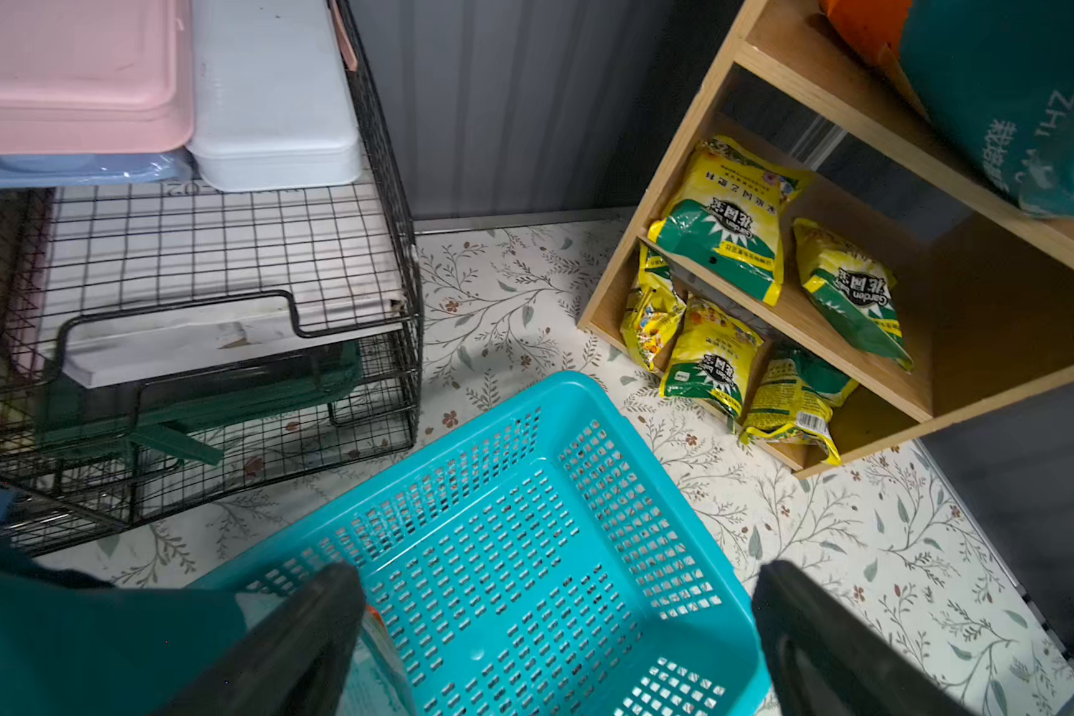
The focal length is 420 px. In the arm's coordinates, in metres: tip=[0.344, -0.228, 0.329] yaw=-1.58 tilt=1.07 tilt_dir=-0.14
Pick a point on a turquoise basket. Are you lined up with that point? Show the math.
Turquoise basket: pixel (563, 380)
Going straight down, the gripper lands at: (465, 626)
Error right in the picture ≈ 0.058 m
Error up in the picture ≈ 0.168 m
Picture right, in the arm's axes = (cos(yaw), sin(yaw)) = (cos(-1.58), sin(-1.58)) = (-0.009, -1.000)
Picture up, in the arm's axes = (-sin(yaw), cos(yaw)) = (1.000, -0.009)
Move = error right × picture right + error up × picture up = 0.058 × (-0.009, -1.000) + 0.168 × (1.000, -0.009) = (0.167, -0.060) m
Goal = tip + move = (0.344, -0.228) + (0.167, -0.060) = (0.511, -0.288) m
Distance to move = √(0.167² + (-0.060)²) = 0.177 m
Lined up (within 0.02 m)? 0.177 ≥ 0.02, so no
